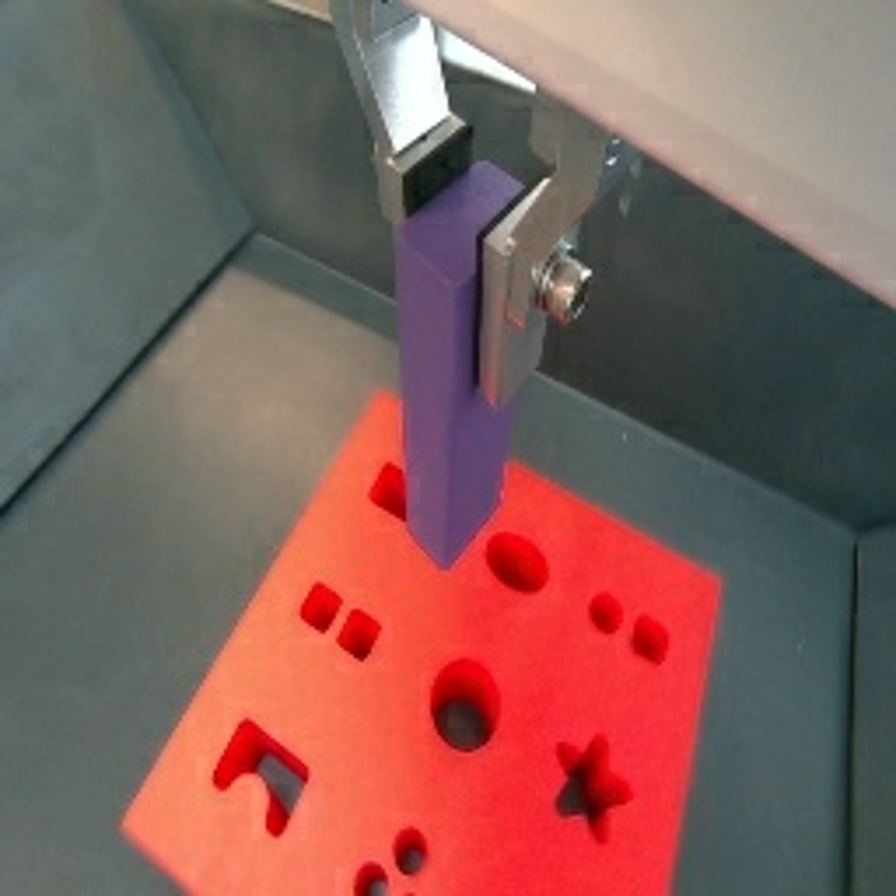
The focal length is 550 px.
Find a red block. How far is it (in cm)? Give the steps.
Location: (516, 719)
Edge pixels: (244, 617), (672, 855)
Apparent span = sqrt((672 - 244)**2 + (855 - 617)**2) = 490 px
Real span ~ 22.7 cm
Depth = focal length * real span / apparent span = 550 * 22.7 / 490 = 25.5 cm
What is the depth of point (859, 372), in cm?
34.1
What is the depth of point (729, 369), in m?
0.378
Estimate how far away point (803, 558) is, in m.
0.375
